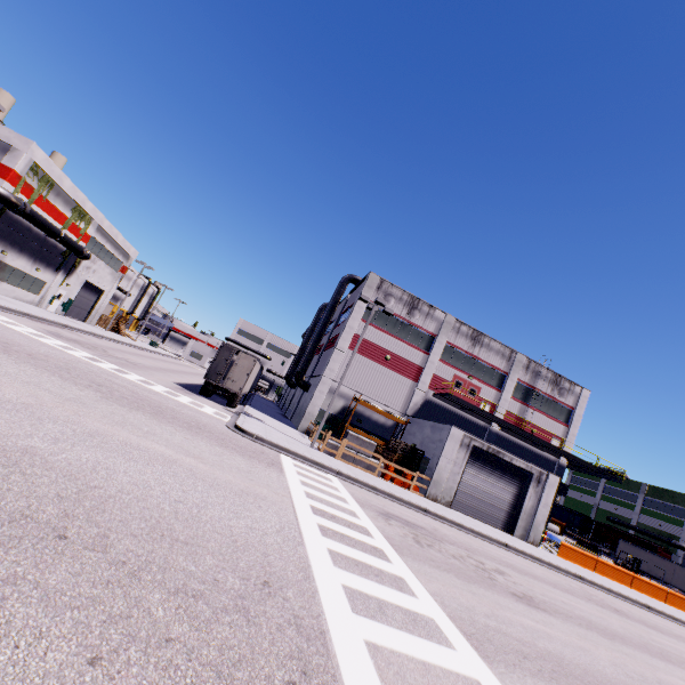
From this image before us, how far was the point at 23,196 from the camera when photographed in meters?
28.1

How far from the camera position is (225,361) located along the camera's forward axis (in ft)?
81.3

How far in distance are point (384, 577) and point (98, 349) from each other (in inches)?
973

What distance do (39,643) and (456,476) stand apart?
78.3 feet

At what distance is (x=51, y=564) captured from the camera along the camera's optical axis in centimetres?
366

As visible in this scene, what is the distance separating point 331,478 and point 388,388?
1636 cm

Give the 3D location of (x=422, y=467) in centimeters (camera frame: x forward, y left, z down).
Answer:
(2526, -565, 877)

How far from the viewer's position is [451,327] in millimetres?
33297

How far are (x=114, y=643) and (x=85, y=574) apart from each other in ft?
3.15

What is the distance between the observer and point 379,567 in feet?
25.4

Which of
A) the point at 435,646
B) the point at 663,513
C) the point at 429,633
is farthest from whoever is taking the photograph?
the point at 663,513

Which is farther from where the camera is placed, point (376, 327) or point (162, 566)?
point (376, 327)

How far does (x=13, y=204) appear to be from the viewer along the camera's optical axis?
26.1m

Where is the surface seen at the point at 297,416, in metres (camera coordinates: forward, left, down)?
(34.33, 4.20, 7.01)

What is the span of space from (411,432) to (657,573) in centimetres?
4496

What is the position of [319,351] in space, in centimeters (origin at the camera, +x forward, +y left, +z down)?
(4302, 269, 110)

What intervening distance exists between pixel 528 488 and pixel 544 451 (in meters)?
11.3

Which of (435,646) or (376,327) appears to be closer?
(435,646)

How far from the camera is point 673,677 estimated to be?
31.1ft

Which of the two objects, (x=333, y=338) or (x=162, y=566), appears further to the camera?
(x=333, y=338)

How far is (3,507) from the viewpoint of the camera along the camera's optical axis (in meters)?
4.21

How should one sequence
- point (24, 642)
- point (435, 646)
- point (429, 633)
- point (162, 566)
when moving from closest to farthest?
point (24, 642), point (162, 566), point (435, 646), point (429, 633)

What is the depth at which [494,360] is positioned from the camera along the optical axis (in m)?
34.1
